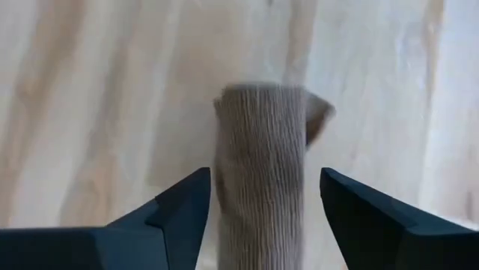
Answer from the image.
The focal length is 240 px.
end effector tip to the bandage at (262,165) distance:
0.2 inches
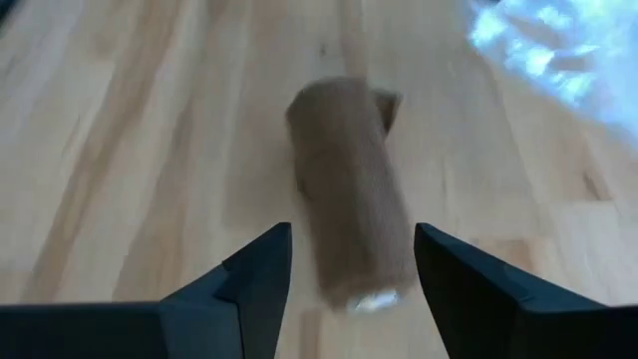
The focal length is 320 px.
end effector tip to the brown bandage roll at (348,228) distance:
0.7 inches
